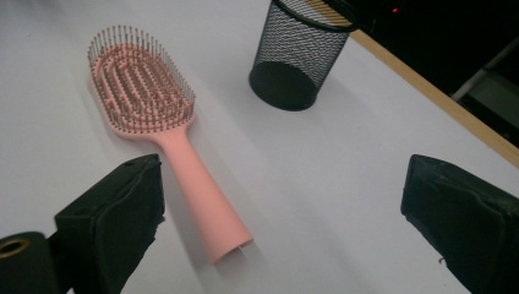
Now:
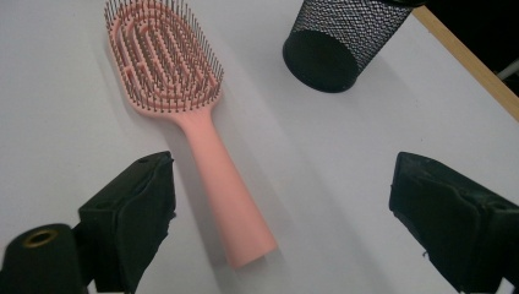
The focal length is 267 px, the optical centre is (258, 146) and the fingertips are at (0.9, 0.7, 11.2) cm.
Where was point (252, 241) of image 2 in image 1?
[228, 234]
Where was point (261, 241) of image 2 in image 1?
[236, 233]
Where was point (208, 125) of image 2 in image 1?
[184, 142]
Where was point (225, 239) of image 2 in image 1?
[204, 237]
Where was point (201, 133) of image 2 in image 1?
[178, 149]
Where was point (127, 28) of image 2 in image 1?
[108, 67]
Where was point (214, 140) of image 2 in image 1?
[190, 152]
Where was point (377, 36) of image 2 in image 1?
[325, 59]
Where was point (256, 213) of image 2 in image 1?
[231, 211]
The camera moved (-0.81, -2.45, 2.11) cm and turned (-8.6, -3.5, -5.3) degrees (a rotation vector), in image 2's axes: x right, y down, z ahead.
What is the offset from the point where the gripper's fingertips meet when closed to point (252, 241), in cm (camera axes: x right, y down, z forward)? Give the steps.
Match in image 1: (228, 234)
Lens distortion: small
With the camera's turn undone = (228, 234) rotated by (8.6, 3.5, 5.3) degrees = (239, 189)
Disparity in y = 189 - 241 = -52 px
Pixels from centre = 189 - 146 = 43 px
Depth = (focal length * move down - pixels from centre * move ahead) / disparity = (267 * (-2.45) - 43 * 2.11) / (-52) = (-654.15 - 90.73) / (-52) = -744.88 / (-52) = 14.3 cm
Right of the camera = (x - centre x) * depth / focal length = (252 - 258) * 14.3 / 267 = -0.3 cm
Down from the camera = (y - centre y) * depth / focal length = (241 - 146) * 14.3 / 267 = 5.1 cm
From the fingertips = (right, down, depth) - fingertips = (-0.3, 5.1, 14.3) - (0.9, 0.7, 11.2) = (-1.2, 4.4, 3.1) cm
If I closed now, would that point be between the fingertips? no
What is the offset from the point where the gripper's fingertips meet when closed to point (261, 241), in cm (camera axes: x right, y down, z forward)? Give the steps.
Match in image 1: (236, 233)
Lens distortion: small
With the camera's turn undone = (236, 233) rotated by (8.6, 3.5, 5.3) degrees = (247, 189)
Disparity in y = 189 - 241 = -52 px
Pixels from centre = 189 - 146 = 43 px
Depth = (focal length * move down - pixels from centre * move ahead) / disparity = (267 * (-2.45) - 43 * 2.11) / (-52) = (-654.15 - 90.73) / (-52) = -744.88 / (-52) = 14.3 cm
Right of the camera = (x - centre x) * depth / focal length = (261 - 258) * 14.3 / 267 = 0.2 cm
Down from the camera = (y - centre y) * depth / focal length = (241 - 146) * 14.3 / 267 = 5.1 cm
From the fingertips = (right, down, depth) - fingertips = (0.2, 5.1, 14.3) - (0.9, 0.7, 11.2) = (-0.7, 4.4, 3.1) cm
If I closed now, would that point be between the fingertips? no
